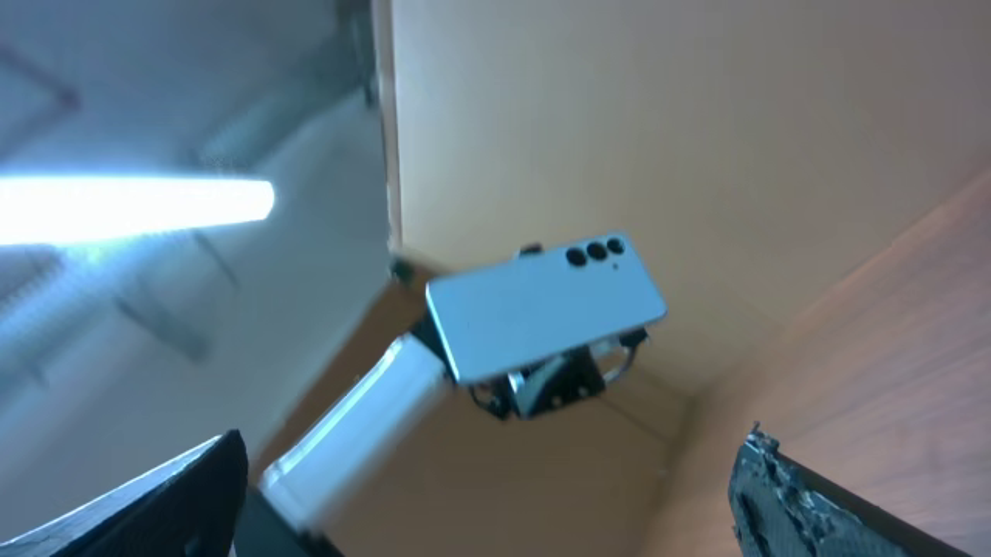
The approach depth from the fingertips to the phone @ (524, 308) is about 8.1 in.
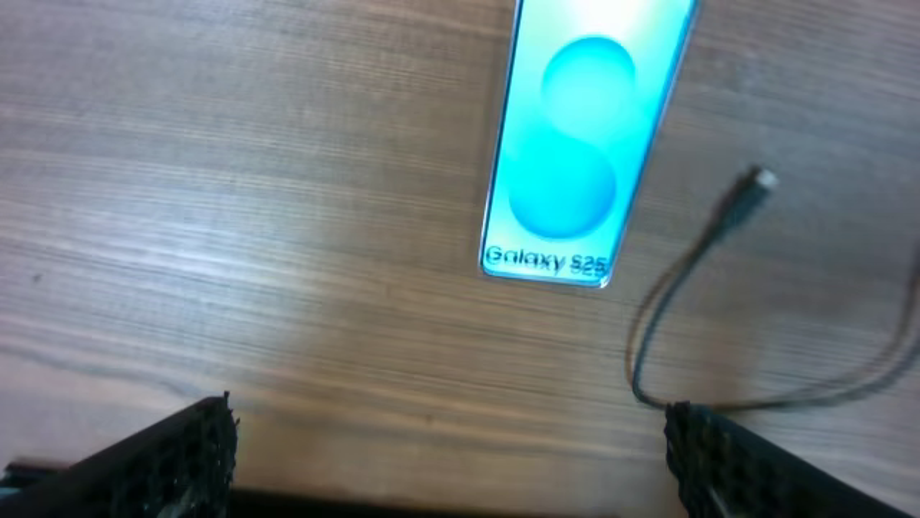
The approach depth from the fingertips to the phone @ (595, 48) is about 5.5 in.
